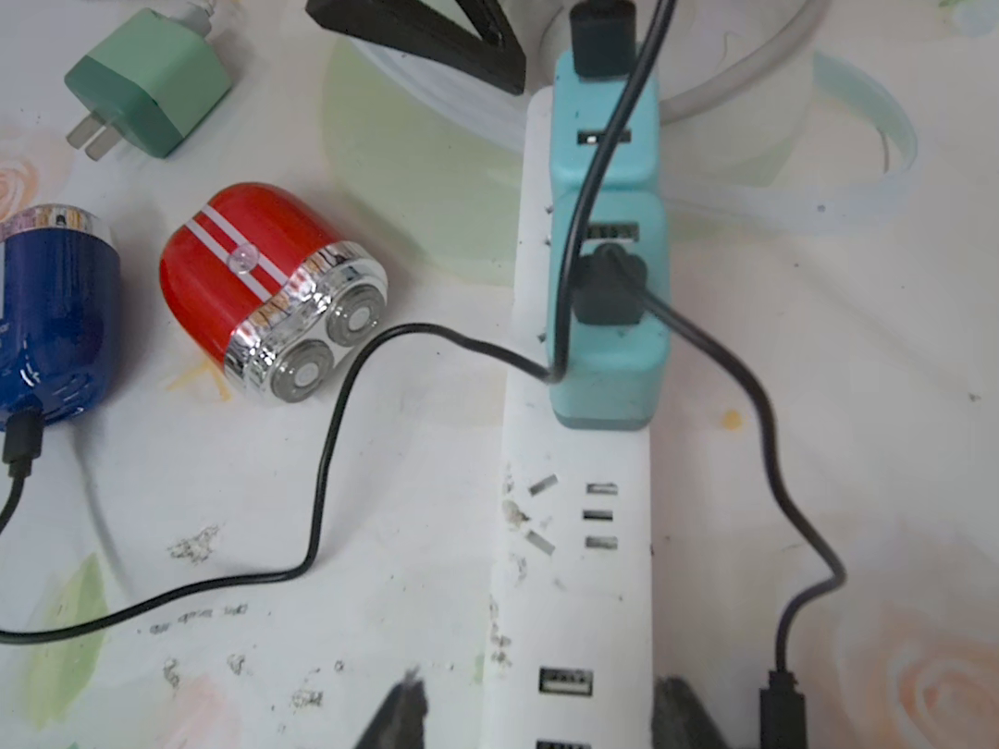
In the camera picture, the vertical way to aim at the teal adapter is up.
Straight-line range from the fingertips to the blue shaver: 20.3 centimeters.
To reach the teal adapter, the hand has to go right.
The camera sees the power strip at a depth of 15.2 centimeters.
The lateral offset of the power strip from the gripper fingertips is 0.9 centimeters to the right.
